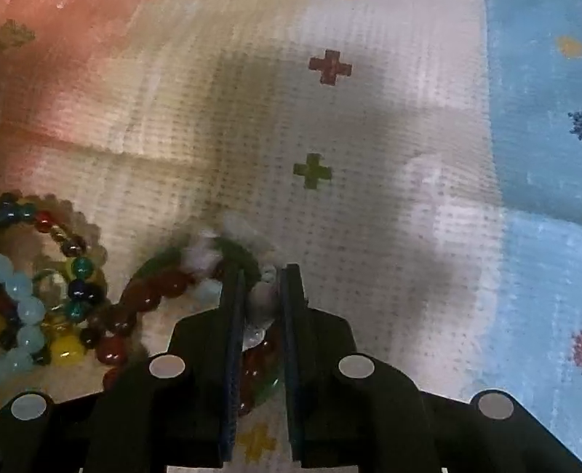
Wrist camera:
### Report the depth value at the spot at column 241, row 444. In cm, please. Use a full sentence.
The z-distance from the camera to the spot at column 241, row 444 is 15.8 centimeters.

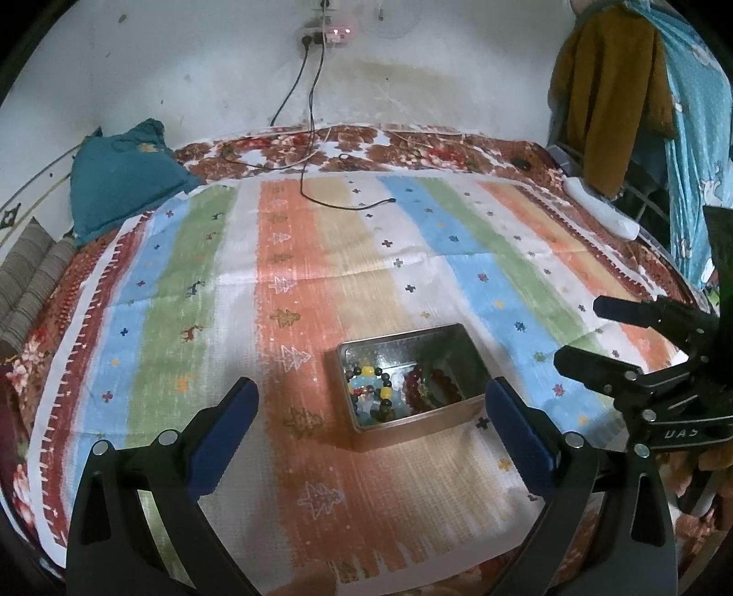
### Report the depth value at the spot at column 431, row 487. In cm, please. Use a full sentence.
The z-distance from the camera to the spot at column 431, row 487 is 22.4 centimeters.

